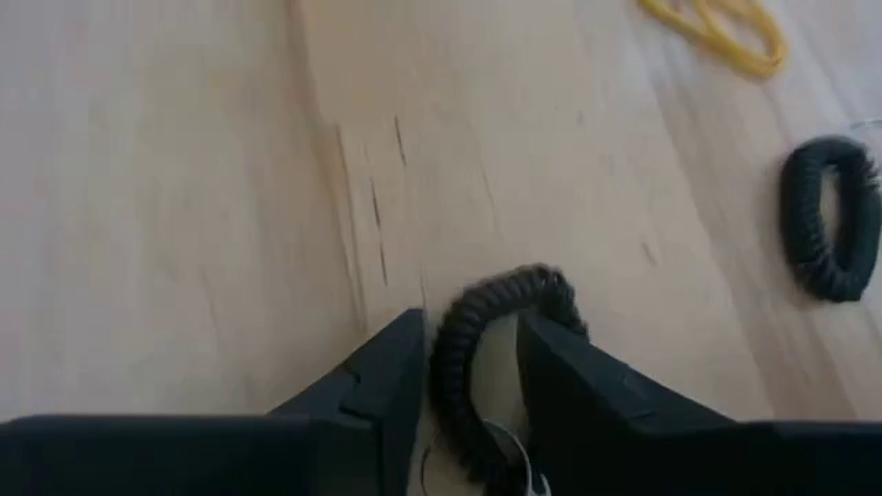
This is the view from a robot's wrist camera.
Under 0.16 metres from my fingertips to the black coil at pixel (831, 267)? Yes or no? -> Yes.
